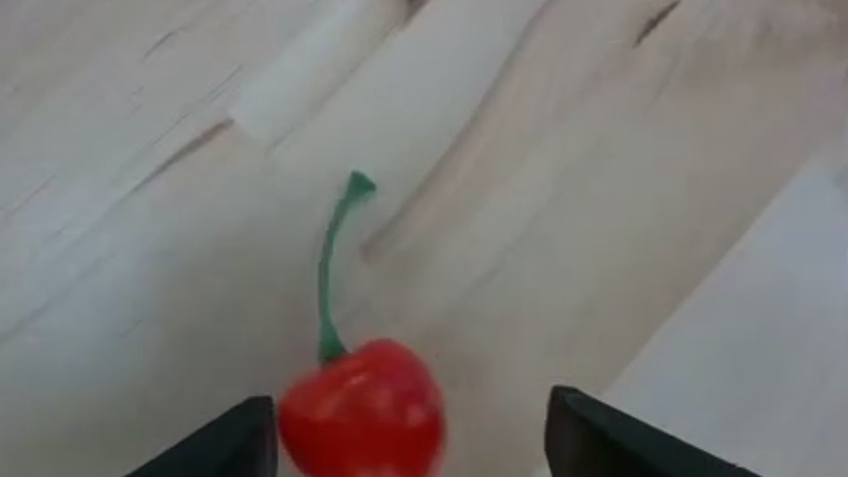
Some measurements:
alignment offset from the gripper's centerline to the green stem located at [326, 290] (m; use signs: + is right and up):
-0.014, 0.021
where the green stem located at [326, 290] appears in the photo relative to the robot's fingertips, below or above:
above
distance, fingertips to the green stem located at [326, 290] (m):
0.026
